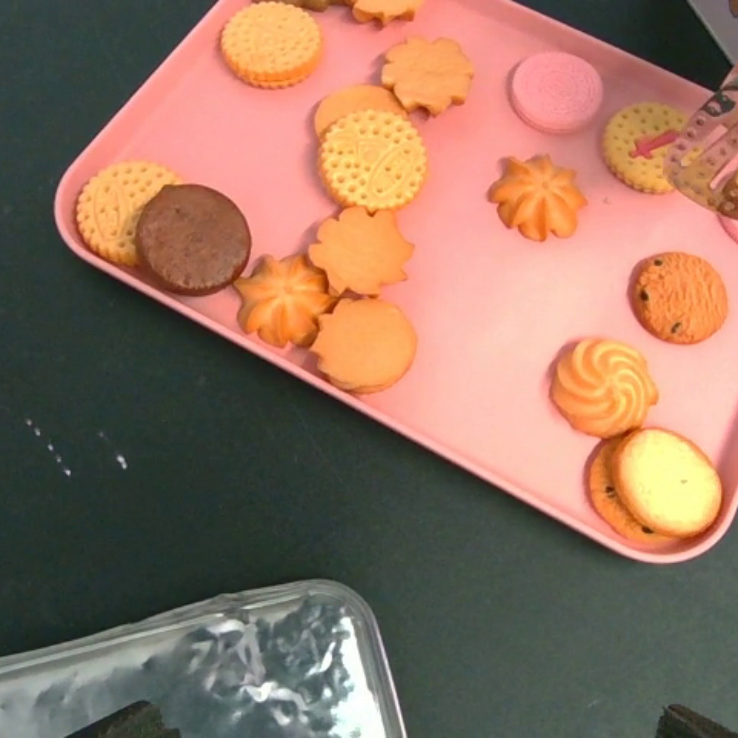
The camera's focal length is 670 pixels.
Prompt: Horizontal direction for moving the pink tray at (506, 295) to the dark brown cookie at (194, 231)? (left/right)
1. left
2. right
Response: 1

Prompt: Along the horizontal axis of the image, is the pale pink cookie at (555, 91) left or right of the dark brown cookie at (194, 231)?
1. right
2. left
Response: 1

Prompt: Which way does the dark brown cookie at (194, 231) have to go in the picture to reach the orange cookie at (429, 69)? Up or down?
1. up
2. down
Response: 1

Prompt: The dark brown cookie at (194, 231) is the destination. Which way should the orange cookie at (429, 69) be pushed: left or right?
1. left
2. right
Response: 1

